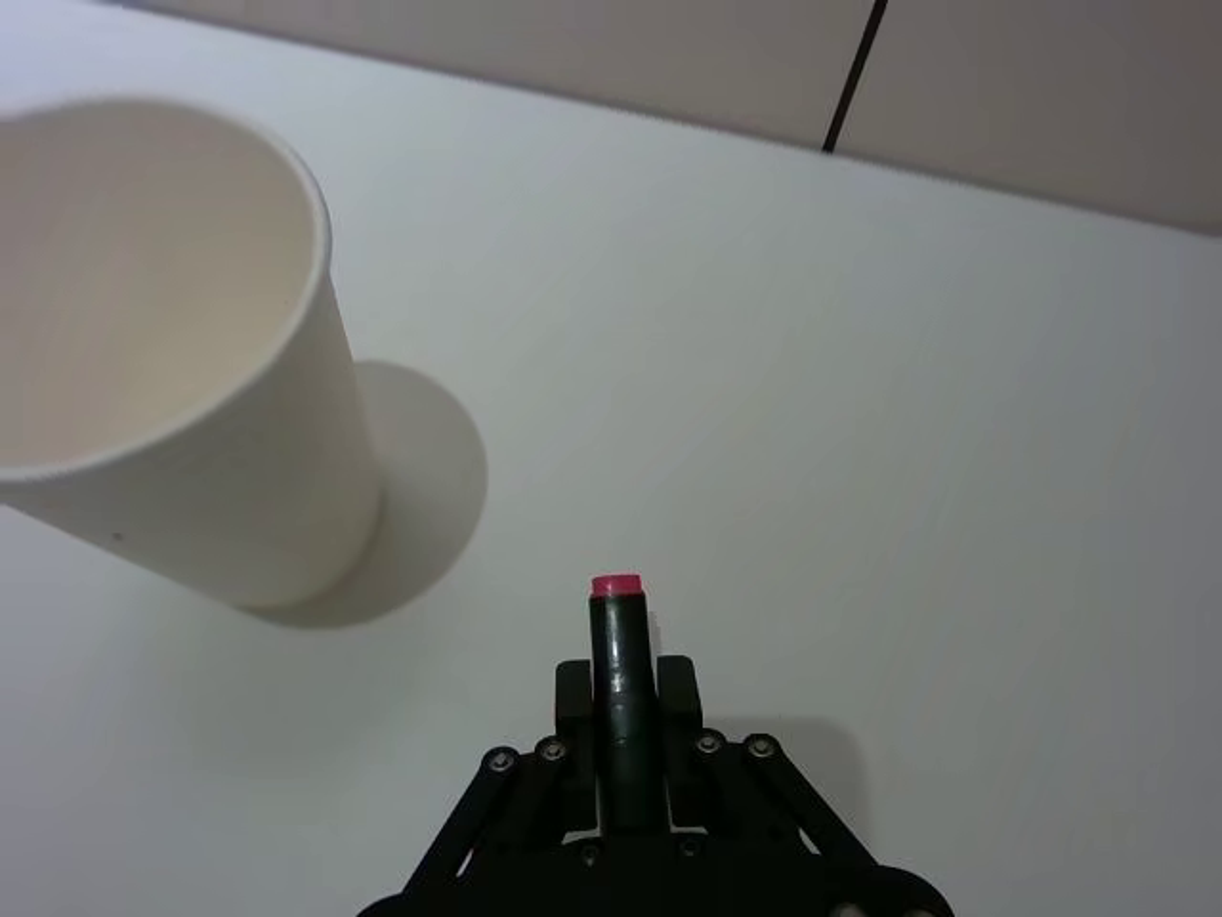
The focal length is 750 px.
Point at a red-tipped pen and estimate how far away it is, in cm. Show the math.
Position in the image: (611, 619)
Opposite edges: (595, 707), (656, 703)
Apparent span = sqrt((656 - 595)^2 + (707 - 703)^2) = 61 px
Actual span ≈ 1.3 cm
Distance from the camera = focal length * actual span / apparent span = 750 * 1.3 / 61 = 16.0 cm
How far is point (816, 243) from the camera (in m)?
0.304
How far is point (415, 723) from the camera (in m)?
0.215
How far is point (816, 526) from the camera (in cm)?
25.0
